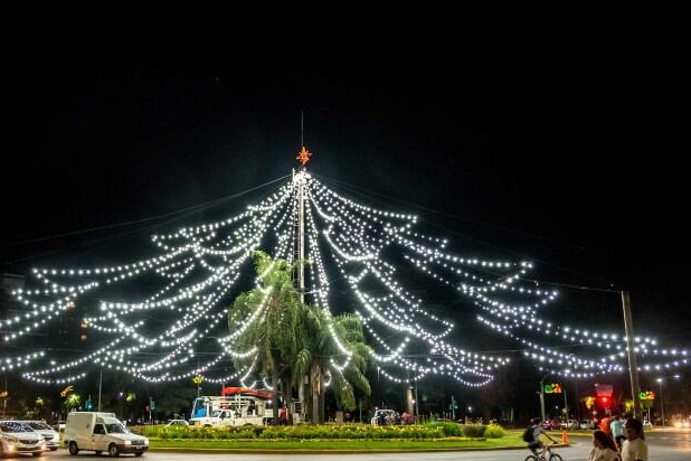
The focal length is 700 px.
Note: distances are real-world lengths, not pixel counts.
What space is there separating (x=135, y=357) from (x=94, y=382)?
16488 mm

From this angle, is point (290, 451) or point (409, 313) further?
point (409, 313)

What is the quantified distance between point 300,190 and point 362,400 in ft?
54.8

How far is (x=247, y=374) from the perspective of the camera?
35.9 m

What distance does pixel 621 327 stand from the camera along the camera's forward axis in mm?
55968

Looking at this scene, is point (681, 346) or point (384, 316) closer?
point (384, 316)

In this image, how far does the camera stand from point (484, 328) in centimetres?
7096

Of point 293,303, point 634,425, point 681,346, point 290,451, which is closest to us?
point 634,425

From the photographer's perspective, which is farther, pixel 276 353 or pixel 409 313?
pixel 409 313

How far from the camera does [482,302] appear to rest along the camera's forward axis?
47437 mm

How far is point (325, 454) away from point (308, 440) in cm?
313

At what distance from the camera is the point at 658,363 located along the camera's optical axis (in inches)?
2438

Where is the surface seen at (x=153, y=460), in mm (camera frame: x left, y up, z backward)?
(7038, -8446, -24831)

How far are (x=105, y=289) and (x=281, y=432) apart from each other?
32.7m

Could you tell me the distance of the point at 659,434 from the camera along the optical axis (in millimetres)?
51805

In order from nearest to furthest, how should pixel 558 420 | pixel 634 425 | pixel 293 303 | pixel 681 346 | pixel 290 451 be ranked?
pixel 634 425 → pixel 290 451 → pixel 293 303 → pixel 681 346 → pixel 558 420

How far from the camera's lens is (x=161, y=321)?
237 feet

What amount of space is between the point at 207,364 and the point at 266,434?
27671mm

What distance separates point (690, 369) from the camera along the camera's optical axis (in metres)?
74.8

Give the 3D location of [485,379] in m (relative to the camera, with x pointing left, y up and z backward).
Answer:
(-15.78, -16.96, -79.53)

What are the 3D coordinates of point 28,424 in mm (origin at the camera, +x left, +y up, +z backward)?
(14969, -9166, -31630)

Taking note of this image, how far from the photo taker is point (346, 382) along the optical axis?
37.0m

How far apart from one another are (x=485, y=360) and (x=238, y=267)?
130 feet
